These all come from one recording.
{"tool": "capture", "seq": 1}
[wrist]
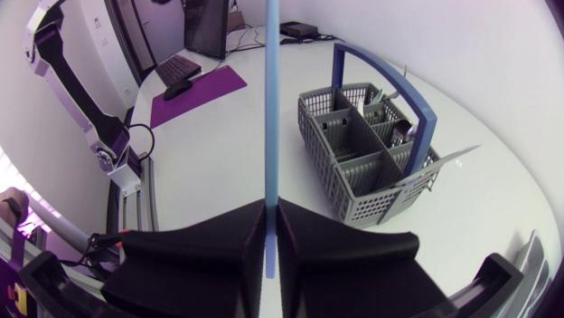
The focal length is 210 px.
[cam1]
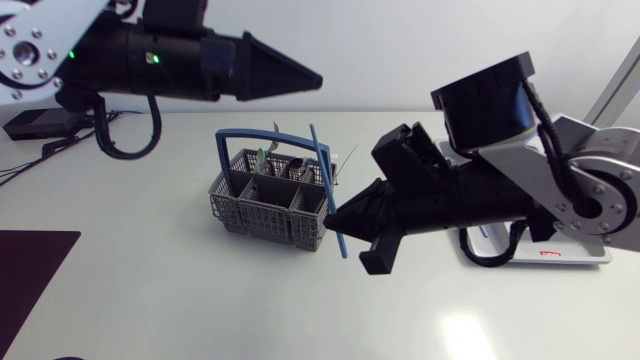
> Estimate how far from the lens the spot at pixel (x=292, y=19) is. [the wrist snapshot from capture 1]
111.7 cm
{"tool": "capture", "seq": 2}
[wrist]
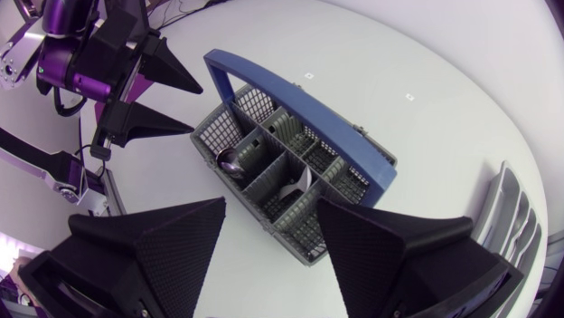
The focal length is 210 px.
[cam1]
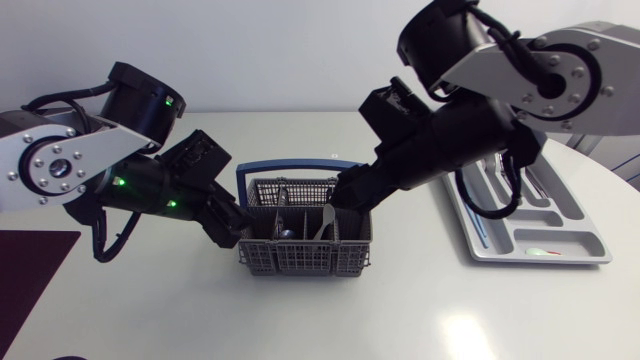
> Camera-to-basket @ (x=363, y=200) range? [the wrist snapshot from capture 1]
21.4 cm
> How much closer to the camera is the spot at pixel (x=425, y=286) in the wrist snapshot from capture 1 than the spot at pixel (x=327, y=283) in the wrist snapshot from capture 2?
23.2 cm
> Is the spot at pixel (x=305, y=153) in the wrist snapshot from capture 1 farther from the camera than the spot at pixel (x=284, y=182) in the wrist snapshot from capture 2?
yes
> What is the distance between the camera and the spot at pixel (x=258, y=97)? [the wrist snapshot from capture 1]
57.9 cm
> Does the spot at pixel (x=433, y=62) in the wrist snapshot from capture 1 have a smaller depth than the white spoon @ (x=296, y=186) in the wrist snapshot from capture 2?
no
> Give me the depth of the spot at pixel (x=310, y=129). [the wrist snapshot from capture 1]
32.0 cm
